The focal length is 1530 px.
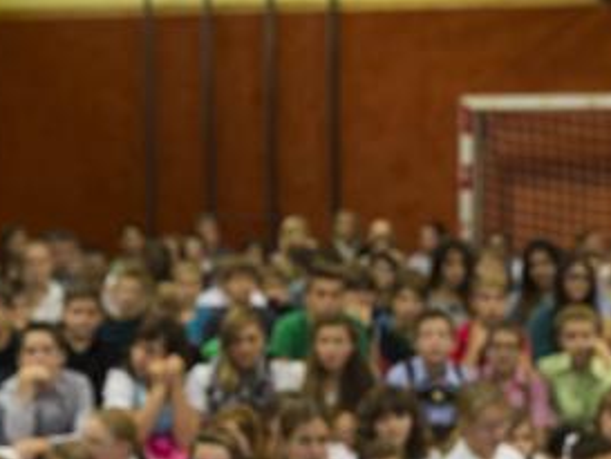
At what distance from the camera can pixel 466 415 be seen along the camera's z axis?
6.08 meters

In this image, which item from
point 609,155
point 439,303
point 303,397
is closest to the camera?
point 303,397

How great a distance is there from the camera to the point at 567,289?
8.26 metres

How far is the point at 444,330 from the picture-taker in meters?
6.96

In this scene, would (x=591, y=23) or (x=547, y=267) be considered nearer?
(x=547, y=267)

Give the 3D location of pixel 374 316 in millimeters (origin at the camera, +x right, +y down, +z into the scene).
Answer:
(376, 473, 8280)

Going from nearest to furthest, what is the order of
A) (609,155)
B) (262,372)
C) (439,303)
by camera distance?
(262,372) → (439,303) → (609,155)

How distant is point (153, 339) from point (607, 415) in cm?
210

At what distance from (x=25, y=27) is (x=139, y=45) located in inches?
41.9

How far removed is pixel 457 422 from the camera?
6259mm

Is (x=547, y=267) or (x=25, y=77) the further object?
(x=25, y=77)

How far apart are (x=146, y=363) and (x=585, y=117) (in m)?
5.91

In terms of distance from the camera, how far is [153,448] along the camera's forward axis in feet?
21.4

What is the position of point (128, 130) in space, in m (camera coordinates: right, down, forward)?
(-1.50, -0.84, 13.20)

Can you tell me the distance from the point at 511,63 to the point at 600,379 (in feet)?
17.7

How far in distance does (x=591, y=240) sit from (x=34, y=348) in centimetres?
475

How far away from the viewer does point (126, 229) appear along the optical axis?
12.5 meters

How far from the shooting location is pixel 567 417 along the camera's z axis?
698cm

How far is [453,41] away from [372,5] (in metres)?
0.73

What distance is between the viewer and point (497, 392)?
6180 millimetres

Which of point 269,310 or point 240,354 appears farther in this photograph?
point 269,310

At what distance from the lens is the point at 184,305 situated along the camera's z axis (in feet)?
28.1

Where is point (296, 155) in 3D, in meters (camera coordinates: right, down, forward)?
(-0.07, -0.61, 12.70)
